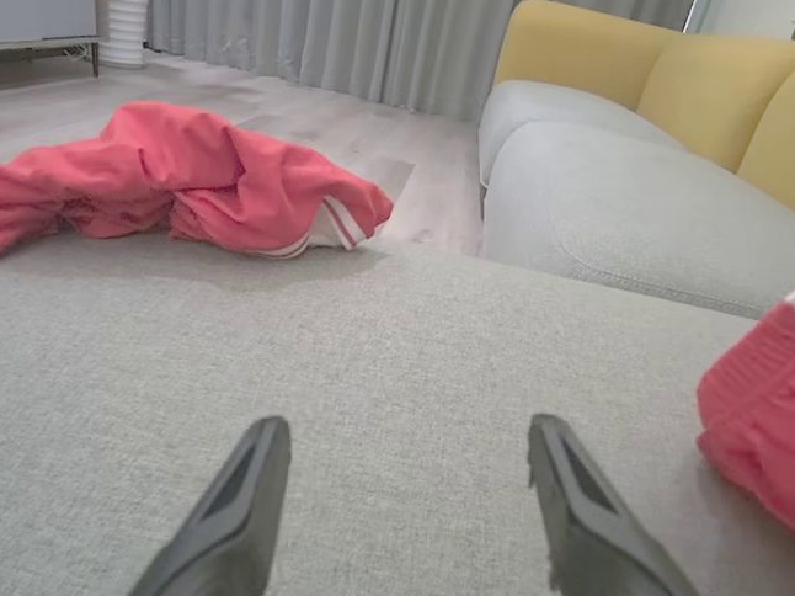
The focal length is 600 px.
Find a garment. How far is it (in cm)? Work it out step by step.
Location: (244, 191)
Edge pixels: (148, 102), (151, 229)
Size in the image = √((151 − 148)² + (229 − 102)²) = 127 px
Actual size ≈ 7.8 cm
Distance from the camera = focal length × actual size ÷ size in the image = 600 × 7.8 ÷ 127 = 36.9 cm
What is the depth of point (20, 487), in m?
0.21
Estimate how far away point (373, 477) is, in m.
0.24
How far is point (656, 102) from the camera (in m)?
2.32
